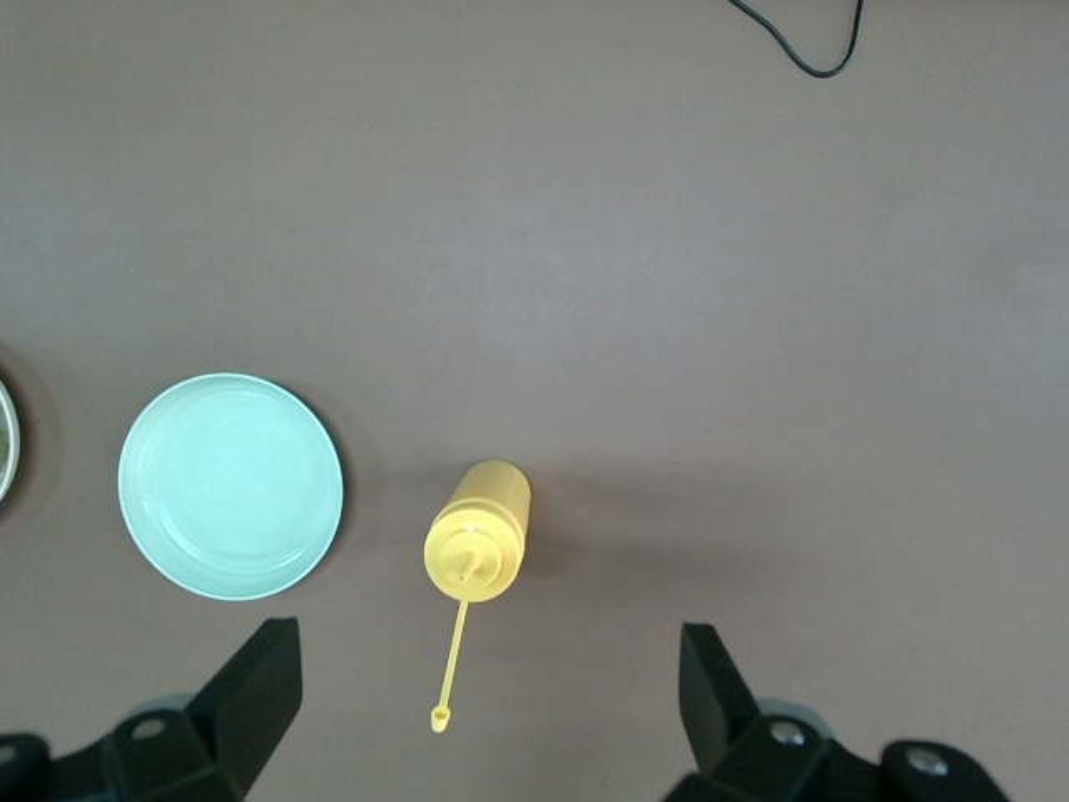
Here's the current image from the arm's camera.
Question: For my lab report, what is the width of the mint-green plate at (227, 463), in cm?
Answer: About 19.7 cm.

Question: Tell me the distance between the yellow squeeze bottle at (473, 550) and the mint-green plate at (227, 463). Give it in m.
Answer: My estimate is 0.297 m.

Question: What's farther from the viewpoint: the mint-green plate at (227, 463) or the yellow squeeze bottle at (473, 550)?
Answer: The mint-green plate is the more distant one.

